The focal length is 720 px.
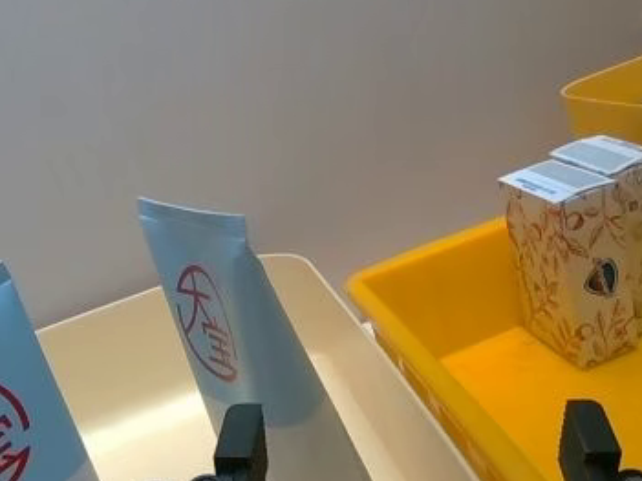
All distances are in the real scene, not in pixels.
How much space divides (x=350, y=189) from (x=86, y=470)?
295mm

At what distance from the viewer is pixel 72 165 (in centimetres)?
44.1

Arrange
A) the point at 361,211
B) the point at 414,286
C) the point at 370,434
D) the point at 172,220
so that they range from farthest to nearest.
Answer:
the point at 361,211 → the point at 414,286 → the point at 370,434 → the point at 172,220

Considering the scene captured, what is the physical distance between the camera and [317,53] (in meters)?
0.462

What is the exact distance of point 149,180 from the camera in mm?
455

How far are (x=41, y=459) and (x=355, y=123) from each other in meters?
0.316

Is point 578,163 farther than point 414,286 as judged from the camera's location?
No

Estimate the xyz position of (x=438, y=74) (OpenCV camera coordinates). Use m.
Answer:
(0.079, -0.111, 0.486)

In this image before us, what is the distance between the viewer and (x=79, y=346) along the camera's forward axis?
1.486 feet

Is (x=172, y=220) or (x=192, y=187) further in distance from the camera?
(x=192, y=187)

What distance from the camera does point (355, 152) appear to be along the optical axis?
1.589ft

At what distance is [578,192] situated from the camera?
1.113ft

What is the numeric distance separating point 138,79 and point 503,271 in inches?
9.55

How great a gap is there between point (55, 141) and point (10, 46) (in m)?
0.055

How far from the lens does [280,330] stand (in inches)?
8.01

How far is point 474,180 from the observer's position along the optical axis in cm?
51.3

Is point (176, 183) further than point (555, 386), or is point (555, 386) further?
point (176, 183)

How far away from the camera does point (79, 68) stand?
0.430 m

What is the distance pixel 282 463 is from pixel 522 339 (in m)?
0.241

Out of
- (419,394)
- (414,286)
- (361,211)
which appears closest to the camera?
(419,394)

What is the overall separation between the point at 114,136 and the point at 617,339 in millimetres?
310

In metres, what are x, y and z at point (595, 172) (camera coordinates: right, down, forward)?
(0.138, -0.034, 0.354)

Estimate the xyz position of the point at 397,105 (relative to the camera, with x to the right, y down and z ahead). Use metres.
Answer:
(0.052, -0.089, 0.484)
